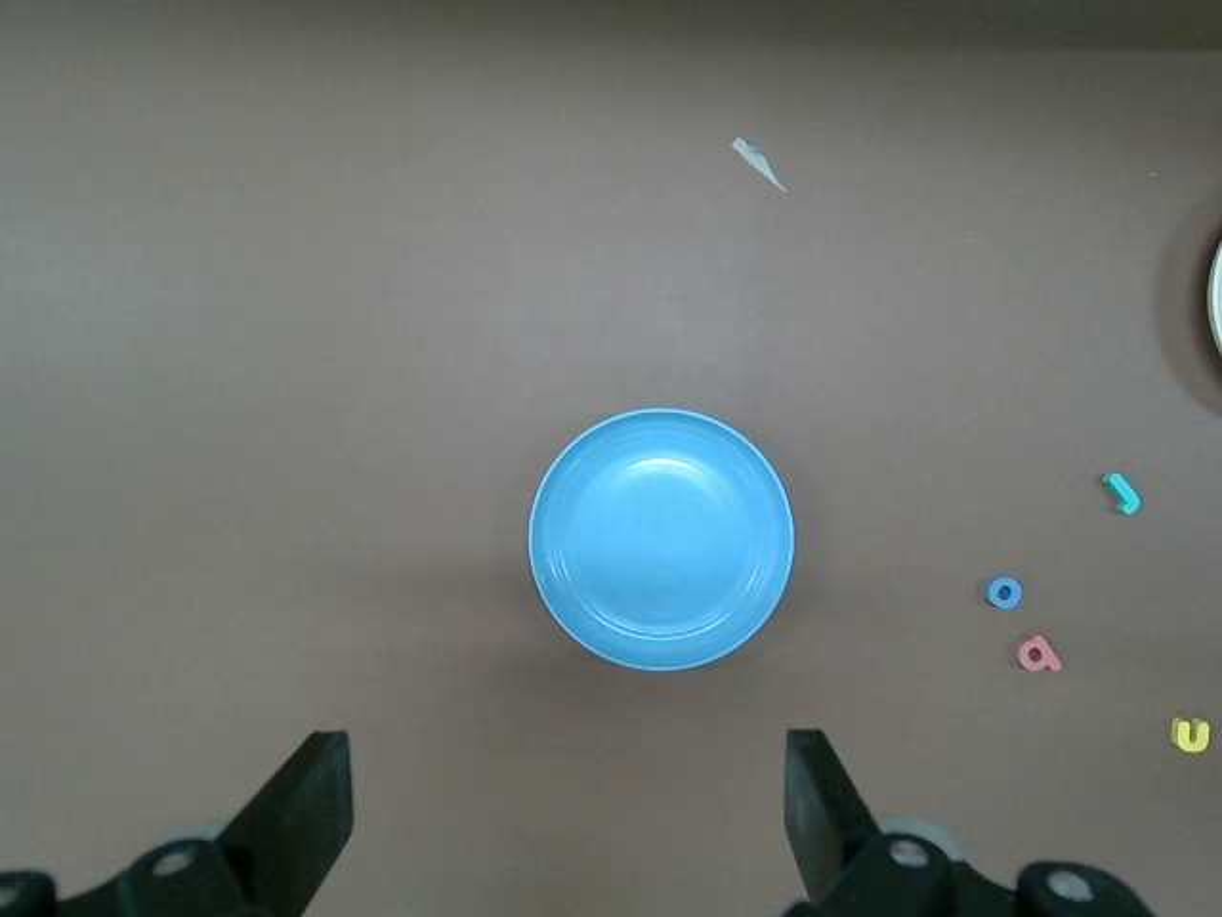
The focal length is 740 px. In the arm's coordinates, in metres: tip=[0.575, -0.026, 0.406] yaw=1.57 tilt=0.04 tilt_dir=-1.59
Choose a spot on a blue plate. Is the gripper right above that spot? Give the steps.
Blue plate: at (659, 516)
Going straight down, the gripper lands at: (628, 502)
Error right in the picture: about 0.024 m
Error up in the picture: about -0.011 m
Picture right, in the arm's axes = (cos(yaw), sin(yaw)) = (cos(1.57), sin(1.57)) = (0.001, 1.000)
Picture up, in the arm's axes = (-sin(yaw), cos(yaw)) = (-1.000, 0.001)
Move = error right * picture right + error up * picture up = 0.024 * (0.001, 1.000) + (-0.011) * (-1.000, 0.001) = (0.011, 0.024) m
Goal = tip + move = (0.575, -0.026) + (0.011, 0.024) = (0.586, -0.002) m
Length of the move = sqrt(0.011^2 + 0.024^2) = 0.026 m
Lined up (within 0.02 m)? 0.026 >= 0.02, so no
